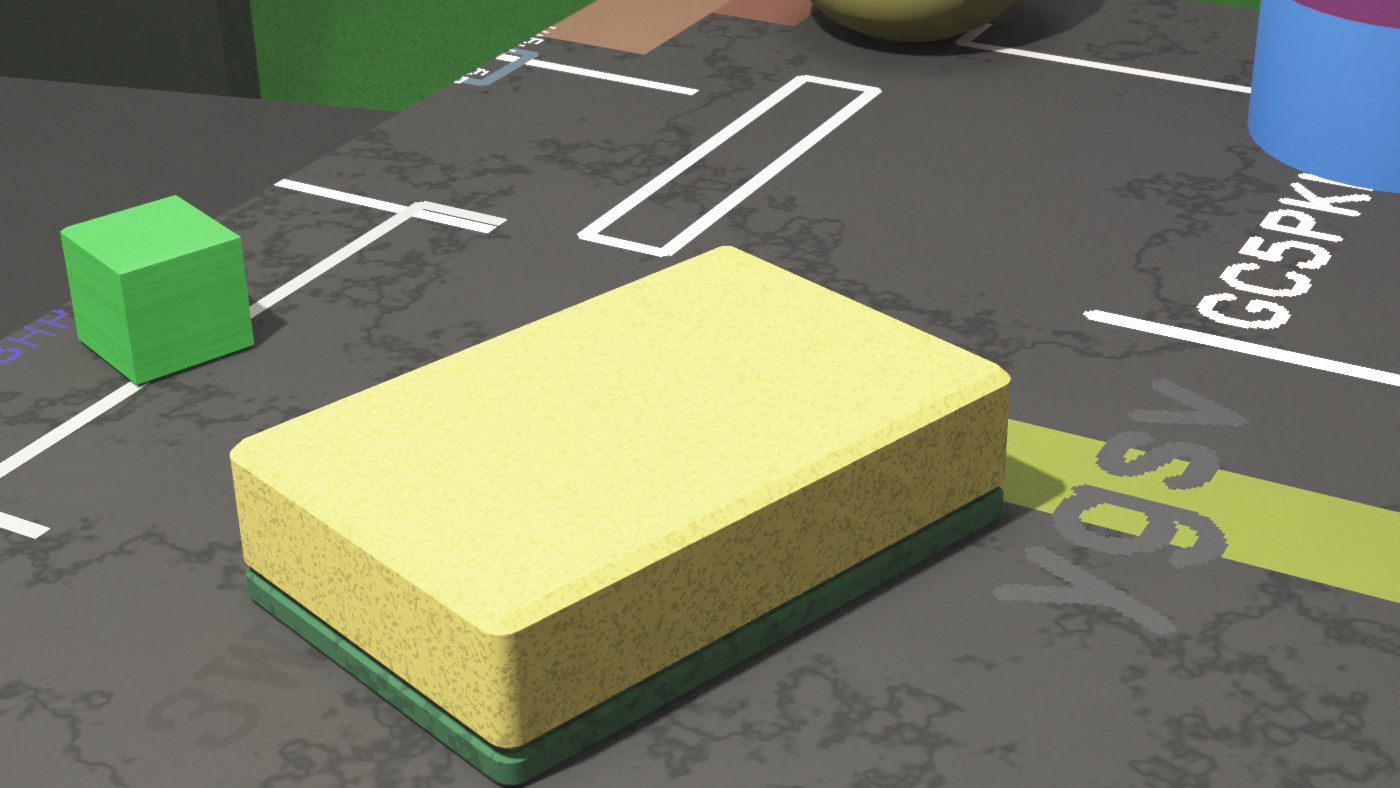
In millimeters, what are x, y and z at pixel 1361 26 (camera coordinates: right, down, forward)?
(152, -84, 509)

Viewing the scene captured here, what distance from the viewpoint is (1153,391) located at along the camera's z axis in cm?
43.9

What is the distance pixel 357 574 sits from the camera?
345mm

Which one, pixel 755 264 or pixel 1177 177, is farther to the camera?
pixel 1177 177

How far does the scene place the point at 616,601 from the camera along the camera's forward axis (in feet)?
1.09

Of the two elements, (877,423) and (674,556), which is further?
(877,423)

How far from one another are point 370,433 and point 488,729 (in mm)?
62

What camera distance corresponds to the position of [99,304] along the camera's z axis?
0.45 m

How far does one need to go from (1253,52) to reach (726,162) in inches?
6.38

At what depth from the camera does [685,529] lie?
341 mm

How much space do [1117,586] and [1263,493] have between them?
4.3 cm

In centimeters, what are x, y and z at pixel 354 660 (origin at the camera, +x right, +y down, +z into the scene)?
(-5.6, 4.3, 35.6)

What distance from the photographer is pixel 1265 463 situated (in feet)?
1.36

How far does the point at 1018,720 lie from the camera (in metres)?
0.35

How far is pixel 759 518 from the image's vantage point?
0.35 m

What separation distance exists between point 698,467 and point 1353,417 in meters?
0.15

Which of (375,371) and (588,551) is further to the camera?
(375,371)
